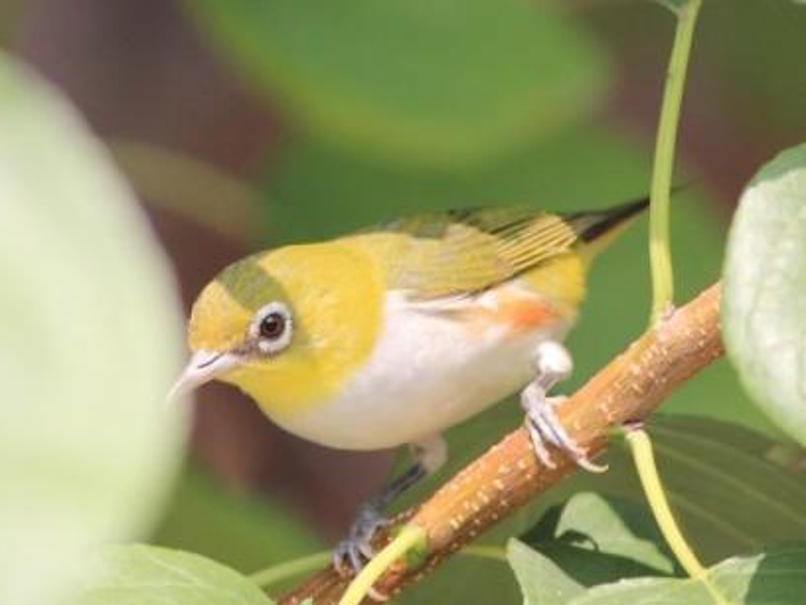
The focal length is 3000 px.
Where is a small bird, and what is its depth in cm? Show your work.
Position in the image: (403, 335)
Endpoints: (170, 394), (644, 208)
Apparent size = √((644 - 170)² + (394 - 208)²) = 509 px
Real size ≈ 10.2 cm
Distance from the camera = focal length × real size / apparent size = 3000 × 10.2 / 509 = 60.1 cm
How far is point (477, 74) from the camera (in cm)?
63.2
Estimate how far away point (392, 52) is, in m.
0.63
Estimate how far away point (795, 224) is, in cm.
41.5
